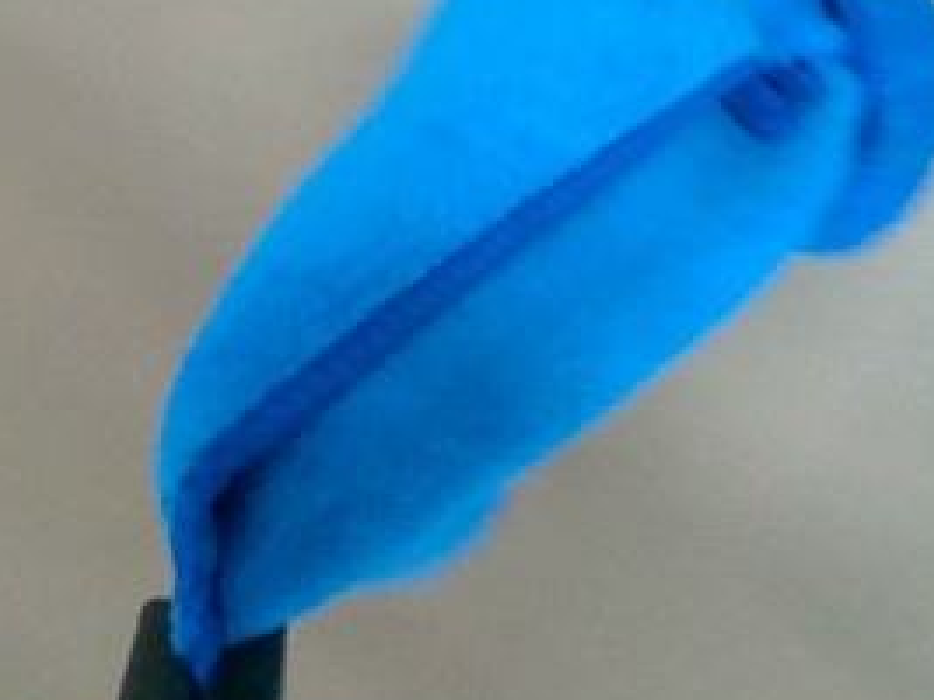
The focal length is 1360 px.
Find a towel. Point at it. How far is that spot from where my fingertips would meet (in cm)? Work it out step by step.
Where the fingertips would meet: pixel (220, 684), depth: about 16.4 cm
Towel: pixel (606, 134), depth: about 14.0 cm
Ahead = object depth - fingertip depth = 14.0 - 16.4 = -2.4 cm
Right of the fingertips: about 4.2 cm
Down from the fingertips: about -6.6 cm
Straight-line distance = sqrt(ahead^2 + right^2 + down^2) = sqrt((-2.4)^2 + 4.2^2 + (-6.6)^2) = 8.2 cm
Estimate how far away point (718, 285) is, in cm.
14.6
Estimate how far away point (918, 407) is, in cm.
50.2
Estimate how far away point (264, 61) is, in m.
0.569
